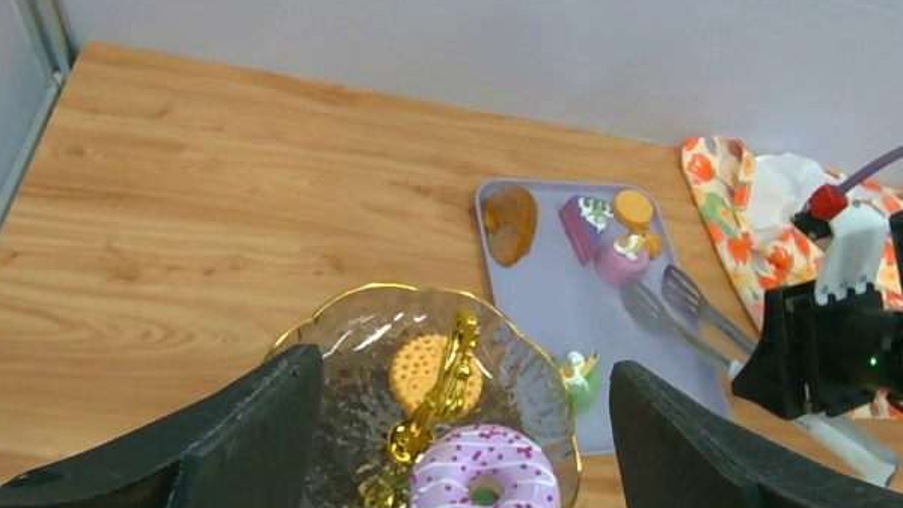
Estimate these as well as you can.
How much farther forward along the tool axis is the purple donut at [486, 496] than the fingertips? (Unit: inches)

1.2 inches

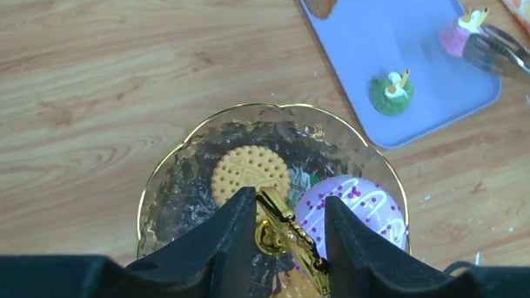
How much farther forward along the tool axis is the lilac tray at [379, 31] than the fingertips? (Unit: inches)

15.1 inches

